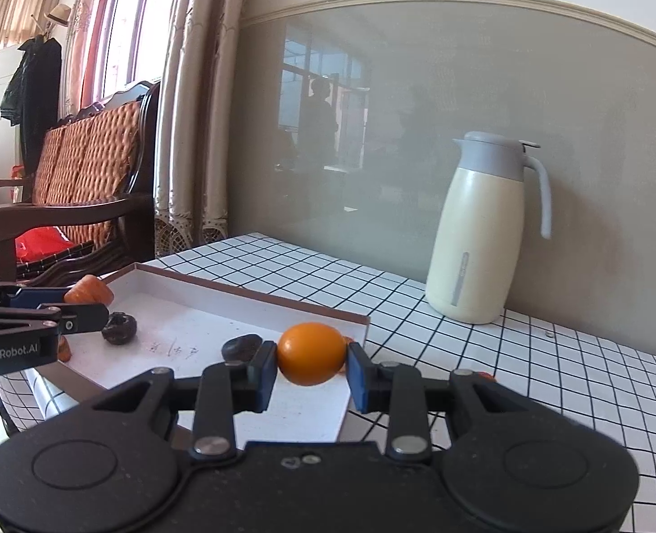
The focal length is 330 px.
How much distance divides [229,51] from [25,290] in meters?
0.73

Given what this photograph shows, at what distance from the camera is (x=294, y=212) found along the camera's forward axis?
2.474ft

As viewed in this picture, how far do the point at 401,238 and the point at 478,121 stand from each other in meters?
0.27

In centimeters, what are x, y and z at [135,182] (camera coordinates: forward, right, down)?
(80.7, -53.6, -23.7)

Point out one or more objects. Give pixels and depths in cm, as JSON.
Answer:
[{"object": "tray", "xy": [253, 300], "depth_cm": 39.6}, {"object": "smooth orange oval kumquat-like fruit", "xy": [312, 353], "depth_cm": 13.3}, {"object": "carrot chunk", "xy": [89, 291], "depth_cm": 18.2}, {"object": "dark dried fruit", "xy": [119, 325], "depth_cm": 31.8}, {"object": "jug", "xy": [482, 230], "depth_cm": 42.7}]

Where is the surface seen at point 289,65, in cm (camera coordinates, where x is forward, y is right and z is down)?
(67.2, -8.4, -46.2)

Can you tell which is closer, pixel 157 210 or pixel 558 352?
pixel 558 352

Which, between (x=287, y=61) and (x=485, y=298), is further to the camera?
(x=287, y=61)

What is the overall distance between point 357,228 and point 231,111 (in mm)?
459

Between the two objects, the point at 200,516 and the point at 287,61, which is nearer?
the point at 200,516

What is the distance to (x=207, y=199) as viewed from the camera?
0.77 metres

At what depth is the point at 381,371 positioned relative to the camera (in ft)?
0.33

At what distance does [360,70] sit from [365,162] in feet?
0.65

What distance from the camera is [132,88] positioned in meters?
0.91

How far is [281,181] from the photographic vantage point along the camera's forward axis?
2.475 ft

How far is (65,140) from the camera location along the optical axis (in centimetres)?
121.7

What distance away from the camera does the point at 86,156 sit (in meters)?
1.02

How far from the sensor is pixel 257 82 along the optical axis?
2.379 ft
